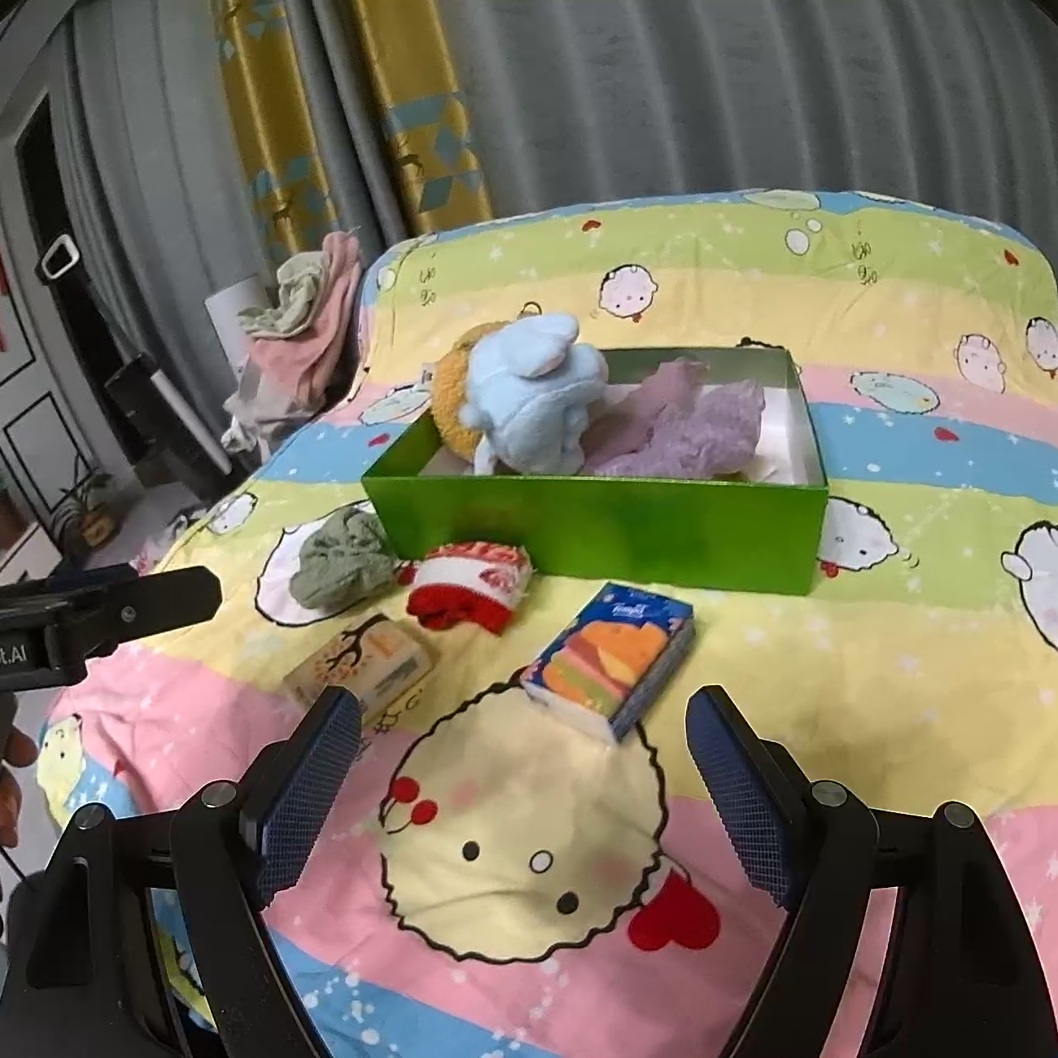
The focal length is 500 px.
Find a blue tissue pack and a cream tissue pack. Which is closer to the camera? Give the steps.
Blue tissue pack: pixel (611, 659), depth ≈ 21.2 cm
Cream tissue pack: pixel (359, 662), depth ≈ 25.4 cm
Compare the depths: 21.2 < 25.4
Answer: blue tissue pack
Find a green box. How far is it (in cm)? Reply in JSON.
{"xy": [595, 529], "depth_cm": 26.6}
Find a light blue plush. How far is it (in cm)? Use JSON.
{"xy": [530, 391], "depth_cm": 25.3}
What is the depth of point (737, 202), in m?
0.48
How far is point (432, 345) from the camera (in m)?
0.64
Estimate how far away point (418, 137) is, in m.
0.78
